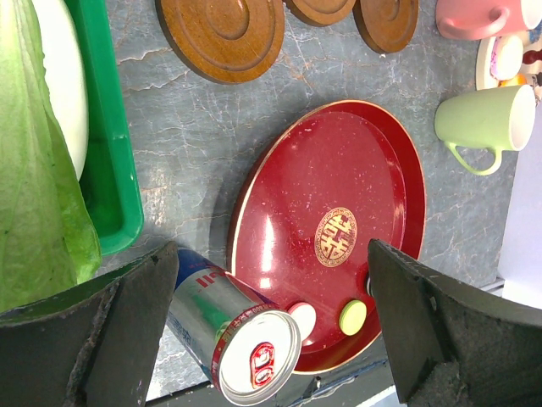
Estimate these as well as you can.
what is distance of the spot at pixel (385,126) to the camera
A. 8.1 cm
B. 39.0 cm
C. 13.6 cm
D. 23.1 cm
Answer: B. 39.0 cm
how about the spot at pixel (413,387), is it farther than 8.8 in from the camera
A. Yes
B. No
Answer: B. No
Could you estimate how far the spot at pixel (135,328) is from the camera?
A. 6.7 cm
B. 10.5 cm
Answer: B. 10.5 cm
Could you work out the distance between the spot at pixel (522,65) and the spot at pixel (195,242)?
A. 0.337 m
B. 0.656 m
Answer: B. 0.656 m
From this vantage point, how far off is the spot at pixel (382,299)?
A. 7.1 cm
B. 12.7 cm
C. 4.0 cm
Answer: B. 12.7 cm
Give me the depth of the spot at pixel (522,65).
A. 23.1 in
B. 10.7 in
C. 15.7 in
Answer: A. 23.1 in
